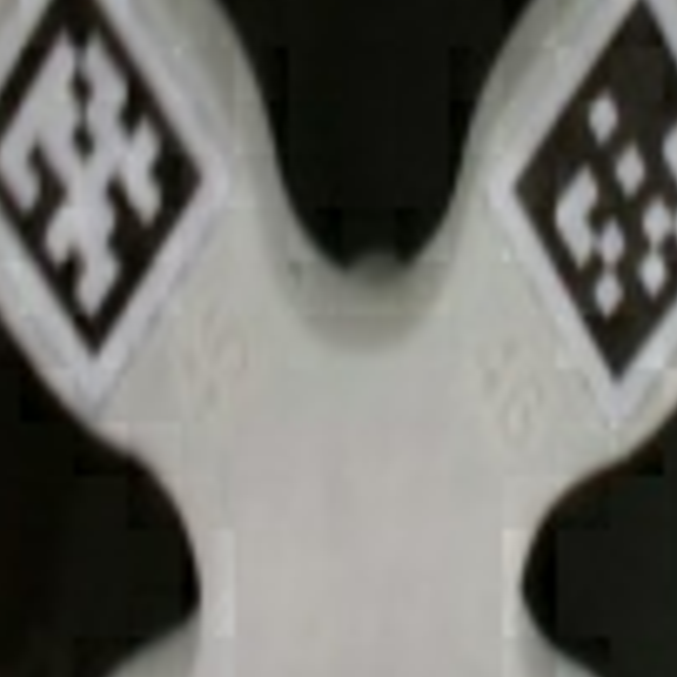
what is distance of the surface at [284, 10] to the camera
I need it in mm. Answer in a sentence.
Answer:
Looking through the camera, the surface at [284, 10] is about 183 millimeters away.
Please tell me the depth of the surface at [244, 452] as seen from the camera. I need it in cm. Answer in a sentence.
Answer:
The surface at [244, 452] lies at roughly 13.2 centimeters from the camera.
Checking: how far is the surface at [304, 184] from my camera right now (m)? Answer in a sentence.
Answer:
The surface at [304, 184] has a depth from the camera of 0.181 meters.
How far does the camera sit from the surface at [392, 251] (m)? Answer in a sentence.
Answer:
The estimated depth of the surface at [392, 251] from the camera is 0.179 meters.
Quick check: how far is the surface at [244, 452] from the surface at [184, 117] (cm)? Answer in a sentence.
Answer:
The actual distance between the surface at [244, 452] and the surface at [184, 117] is close to 2.5 centimeters.
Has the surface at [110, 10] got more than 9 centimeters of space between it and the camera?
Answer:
yep
